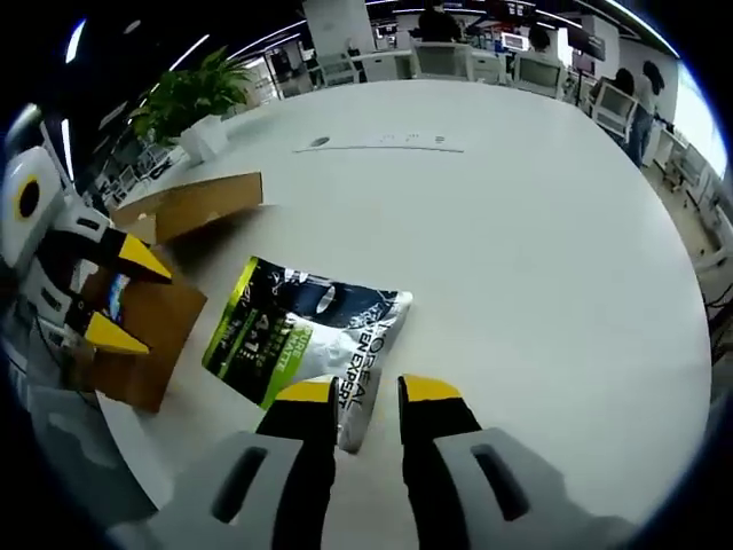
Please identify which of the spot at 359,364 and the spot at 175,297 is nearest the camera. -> the spot at 359,364
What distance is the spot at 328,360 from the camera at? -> 6.4 in
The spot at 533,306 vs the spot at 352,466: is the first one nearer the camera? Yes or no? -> no
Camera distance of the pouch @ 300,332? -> 7.0 in
